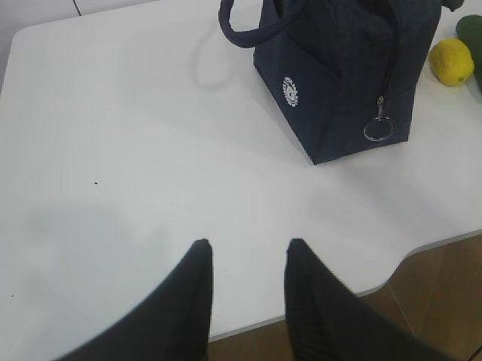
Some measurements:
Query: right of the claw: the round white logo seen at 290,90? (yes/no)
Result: yes
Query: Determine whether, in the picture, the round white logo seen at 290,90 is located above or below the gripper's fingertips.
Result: above
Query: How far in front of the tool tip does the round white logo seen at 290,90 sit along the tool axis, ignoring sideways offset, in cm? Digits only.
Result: 33.2
